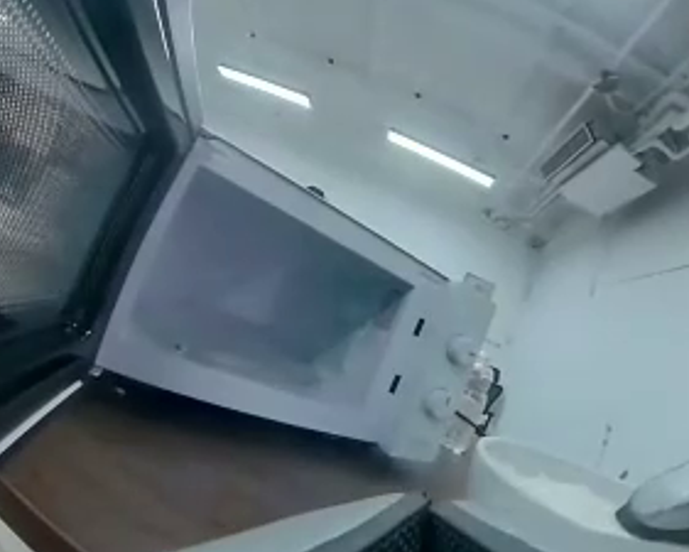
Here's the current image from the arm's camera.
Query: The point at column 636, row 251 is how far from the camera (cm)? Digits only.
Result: 244.2
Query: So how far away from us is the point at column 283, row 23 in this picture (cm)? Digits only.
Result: 368.3
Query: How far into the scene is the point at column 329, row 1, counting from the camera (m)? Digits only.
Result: 3.128
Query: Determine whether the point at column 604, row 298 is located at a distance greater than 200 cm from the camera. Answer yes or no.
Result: yes
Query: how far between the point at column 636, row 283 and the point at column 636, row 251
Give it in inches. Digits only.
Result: 13.1
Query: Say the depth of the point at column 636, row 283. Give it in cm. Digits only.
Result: 229.5
